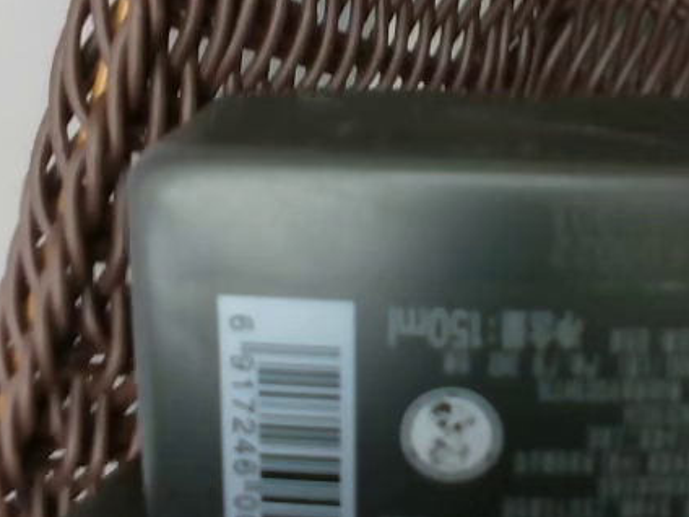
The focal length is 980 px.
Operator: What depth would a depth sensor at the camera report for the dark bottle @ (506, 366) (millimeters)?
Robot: about 78 mm
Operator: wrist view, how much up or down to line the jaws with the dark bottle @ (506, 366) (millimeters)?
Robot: 34 mm up
